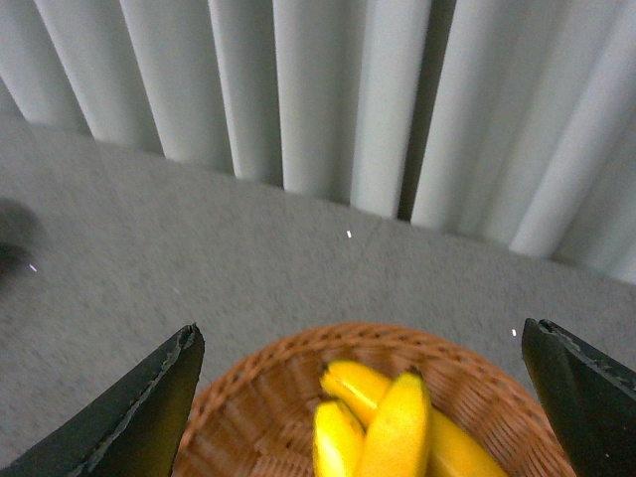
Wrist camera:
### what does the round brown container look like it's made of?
woven wicker or similar

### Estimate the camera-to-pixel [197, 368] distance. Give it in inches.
3.8 inches

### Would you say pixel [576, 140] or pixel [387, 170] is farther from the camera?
pixel [387, 170]

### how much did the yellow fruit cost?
can't tell from the photo

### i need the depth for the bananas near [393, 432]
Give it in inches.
8.6 inches

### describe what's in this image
A woven brown basket holding yellow banana-like fruit sits on a speckled grey surface between two dark gripper fingers, with pale vertical folds or slats behind.

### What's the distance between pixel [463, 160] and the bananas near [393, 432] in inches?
11.7 inches

